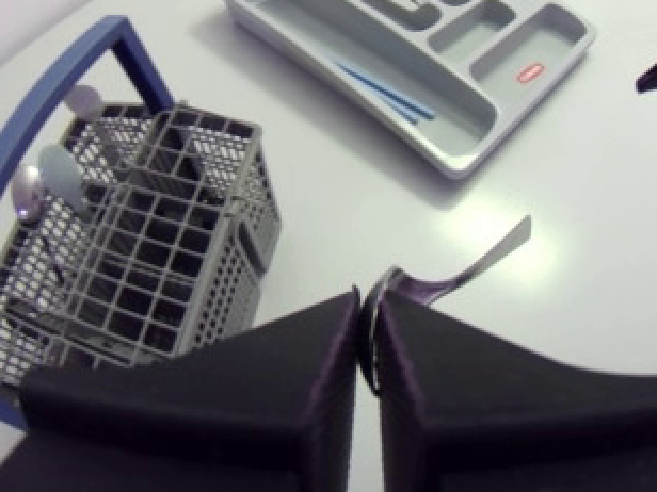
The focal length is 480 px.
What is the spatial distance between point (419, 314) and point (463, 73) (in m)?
0.38

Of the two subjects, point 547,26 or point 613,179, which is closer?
point 613,179

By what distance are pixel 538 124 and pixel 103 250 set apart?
39.3 cm

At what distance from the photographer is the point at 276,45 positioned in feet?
1.56

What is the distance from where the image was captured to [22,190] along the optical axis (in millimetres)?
264

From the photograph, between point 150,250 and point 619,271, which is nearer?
point 150,250

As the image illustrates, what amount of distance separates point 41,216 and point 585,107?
494 millimetres

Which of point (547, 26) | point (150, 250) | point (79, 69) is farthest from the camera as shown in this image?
point (547, 26)

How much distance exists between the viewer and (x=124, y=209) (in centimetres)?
26.5

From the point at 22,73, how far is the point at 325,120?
0.42m

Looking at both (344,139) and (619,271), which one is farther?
(344,139)

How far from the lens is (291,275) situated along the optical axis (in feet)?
1.24

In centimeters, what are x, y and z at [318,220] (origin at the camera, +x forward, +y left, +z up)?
(39.8, 0.8, 2.1)

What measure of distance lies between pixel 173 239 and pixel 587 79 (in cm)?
44.9

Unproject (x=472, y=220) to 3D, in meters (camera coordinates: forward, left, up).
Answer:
(0.388, -0.119, 0.020)

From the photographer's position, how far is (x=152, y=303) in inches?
9.53

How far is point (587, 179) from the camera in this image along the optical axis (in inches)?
15.63

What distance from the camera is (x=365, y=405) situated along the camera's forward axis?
329 mm

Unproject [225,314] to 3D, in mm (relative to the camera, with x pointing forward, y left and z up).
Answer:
(300, 65, -44)

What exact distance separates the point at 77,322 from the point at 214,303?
0.08 meters

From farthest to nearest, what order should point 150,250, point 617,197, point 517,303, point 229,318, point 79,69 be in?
point 617,197 → point 517,303 → point 229,318 → point 150,250 → point 79,69

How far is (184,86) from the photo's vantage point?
476 mm

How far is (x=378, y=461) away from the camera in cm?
31.2
